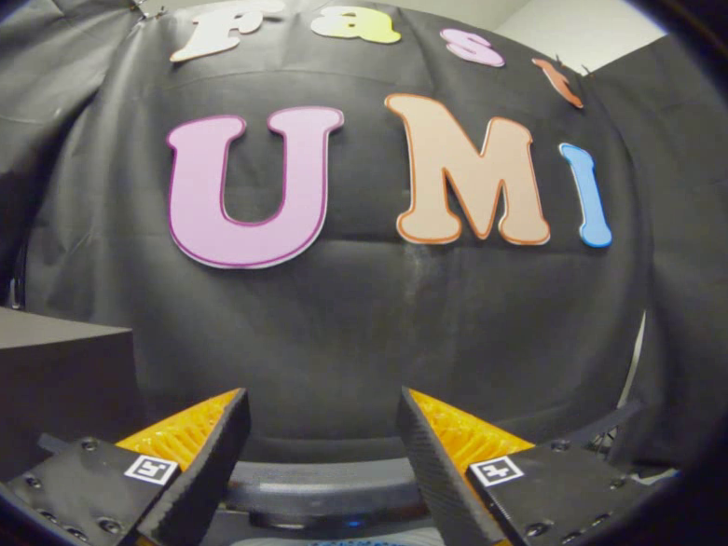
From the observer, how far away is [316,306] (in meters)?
0.425

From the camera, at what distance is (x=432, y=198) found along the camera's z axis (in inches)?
18.21

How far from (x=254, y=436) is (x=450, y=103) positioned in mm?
772

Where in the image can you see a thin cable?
(634, 363)

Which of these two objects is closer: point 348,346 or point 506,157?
point 348,346

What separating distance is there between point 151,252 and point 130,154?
9.09 inches

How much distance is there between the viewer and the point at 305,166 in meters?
0.437

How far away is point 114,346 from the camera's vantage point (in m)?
0.183

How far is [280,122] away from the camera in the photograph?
17.24 inches

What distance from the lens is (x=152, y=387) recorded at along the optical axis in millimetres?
370

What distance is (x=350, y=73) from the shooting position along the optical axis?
47.8 centimetres

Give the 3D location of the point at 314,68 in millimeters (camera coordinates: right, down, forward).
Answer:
(-83, -464, 467)

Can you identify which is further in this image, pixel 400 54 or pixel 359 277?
pixel 400 54

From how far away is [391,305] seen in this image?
443 mm

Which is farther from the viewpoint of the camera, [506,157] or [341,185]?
[506,157]

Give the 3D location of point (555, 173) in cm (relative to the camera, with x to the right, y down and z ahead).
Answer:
(42.4, -24.4, 53.9)

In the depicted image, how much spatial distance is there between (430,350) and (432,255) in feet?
0.546

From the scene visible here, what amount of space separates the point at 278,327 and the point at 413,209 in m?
0.285

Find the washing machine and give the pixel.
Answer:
[327,496]
